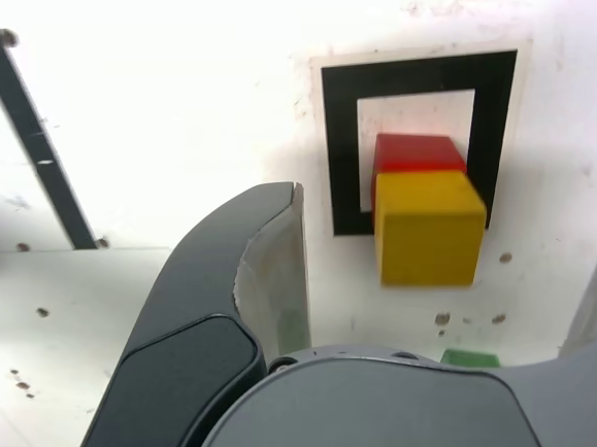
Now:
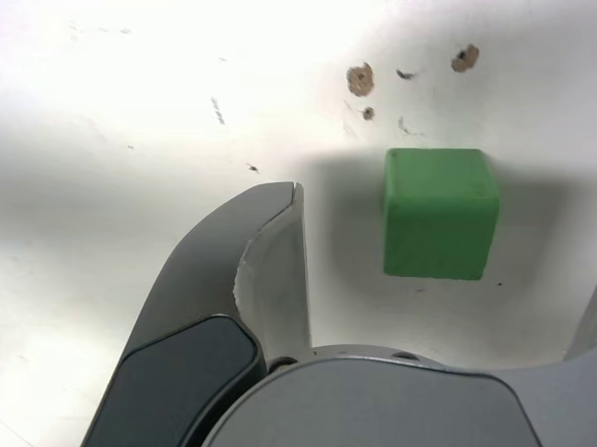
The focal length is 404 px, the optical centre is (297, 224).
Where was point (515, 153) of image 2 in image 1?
[513, 360]
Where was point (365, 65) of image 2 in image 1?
[446, 314]
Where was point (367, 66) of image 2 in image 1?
[448, 315]
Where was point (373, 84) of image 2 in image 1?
[448, 322]
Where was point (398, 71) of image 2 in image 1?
[463, 319]
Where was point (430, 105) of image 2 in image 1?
[475, 335]
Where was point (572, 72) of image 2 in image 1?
[548, 332]
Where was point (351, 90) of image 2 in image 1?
[435, 322]
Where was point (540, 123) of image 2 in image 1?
[529, 349]
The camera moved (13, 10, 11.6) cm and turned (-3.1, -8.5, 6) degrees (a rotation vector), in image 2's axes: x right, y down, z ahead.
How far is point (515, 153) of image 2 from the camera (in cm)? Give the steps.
Match in image 1: (513, 360)
Lens distortion: small
Corrected for the turn = (513, 360) rotated by (3.1, 8.5, -6) degrees = (607, 320)
Shift in y = 320 - 153 = 167 px
Pixels from centre = 320 - 224 = 96 px
Depth = (focal length × move down - pixels from centre × move ahead) / shift = (404 × 10 - 96 × 11.6) / 167 = (4040 - 1113.6) / 167 = 2926.4 / 167 = 17.5 cm
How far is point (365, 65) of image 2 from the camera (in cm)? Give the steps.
Match in image 1: (446, 314)
Lens distortion: small
Corrected for the turn = (446, 314) rotated by (3.1, 8.5, -6) degrees = (525, 277)
Shift in y = 277 - 65 = 212 px
Pixels from centre = 277 - 224 = 53 px
Depth = (focal length × move down - pixels from centre × move ahead) / shift = (404 × 10 - 53 × 11.6) / 212 = (4040 - 614.8) / 212 = 3425.2 / 212 = 16.2 cm
